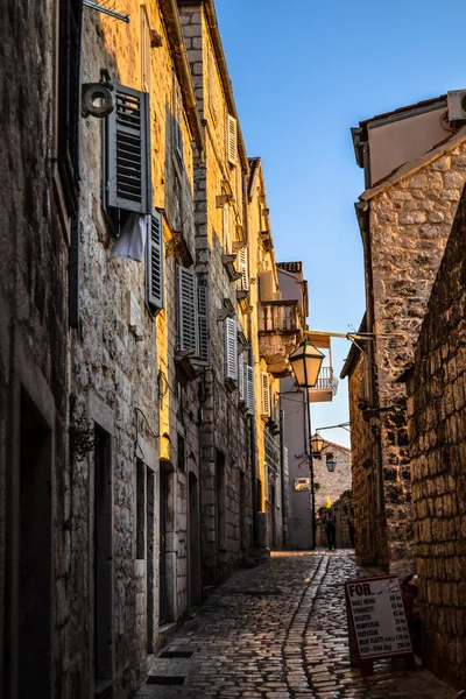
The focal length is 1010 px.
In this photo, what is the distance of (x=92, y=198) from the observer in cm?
723

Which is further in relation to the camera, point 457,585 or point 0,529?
point 457,585

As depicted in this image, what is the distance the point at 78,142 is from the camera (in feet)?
20.5

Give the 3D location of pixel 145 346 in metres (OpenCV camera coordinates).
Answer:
(-0.88, -0.03, 10.12)

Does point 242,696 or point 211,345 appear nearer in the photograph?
point 242,696

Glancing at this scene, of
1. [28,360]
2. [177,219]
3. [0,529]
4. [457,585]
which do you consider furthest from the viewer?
[177,219]

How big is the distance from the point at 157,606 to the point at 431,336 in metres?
4.07

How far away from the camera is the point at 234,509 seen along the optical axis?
20.2m

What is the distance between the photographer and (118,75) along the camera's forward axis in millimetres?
8695

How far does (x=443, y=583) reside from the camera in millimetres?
8617

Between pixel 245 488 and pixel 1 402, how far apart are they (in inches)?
762

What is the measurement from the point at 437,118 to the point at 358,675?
11787mm

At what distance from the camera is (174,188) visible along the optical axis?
1343cm

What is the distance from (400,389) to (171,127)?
19.8 ft

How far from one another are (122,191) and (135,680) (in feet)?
13.2

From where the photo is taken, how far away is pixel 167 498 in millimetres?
12172

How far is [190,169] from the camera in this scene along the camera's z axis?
51.8 feet

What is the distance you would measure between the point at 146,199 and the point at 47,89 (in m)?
3.05

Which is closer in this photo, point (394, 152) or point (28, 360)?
point (28, 360)

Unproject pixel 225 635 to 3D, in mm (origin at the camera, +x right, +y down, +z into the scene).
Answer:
(-89, 3363, 11844)

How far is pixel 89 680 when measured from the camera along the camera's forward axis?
250 inches

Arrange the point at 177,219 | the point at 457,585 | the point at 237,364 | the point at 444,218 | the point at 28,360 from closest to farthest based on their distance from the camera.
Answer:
the point at 28,360 < the point at 457,585 < the point at 177,219 < the point at 444,218 < the point at 237,364

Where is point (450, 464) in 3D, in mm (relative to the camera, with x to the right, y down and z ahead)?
(1776, 938, 8234)
